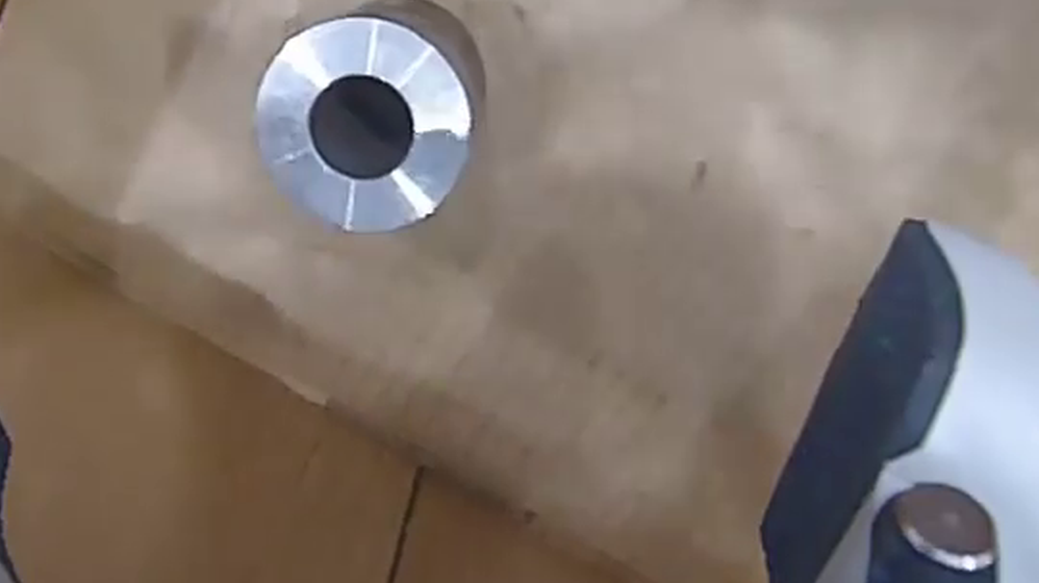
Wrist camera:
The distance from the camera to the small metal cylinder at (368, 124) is 6.9 inches.
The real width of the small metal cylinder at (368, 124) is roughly 1.6 inches.
